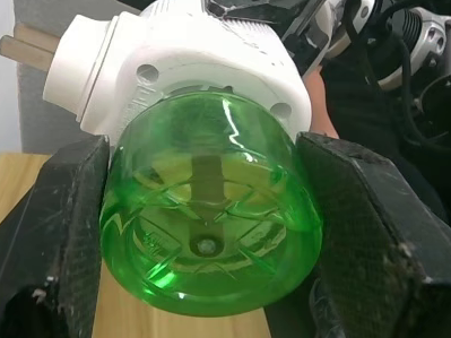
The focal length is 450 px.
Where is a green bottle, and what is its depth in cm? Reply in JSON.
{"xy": [211, 222], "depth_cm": 8.4}
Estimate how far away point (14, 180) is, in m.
0.544
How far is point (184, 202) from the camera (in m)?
0.081
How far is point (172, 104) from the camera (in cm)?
9.7
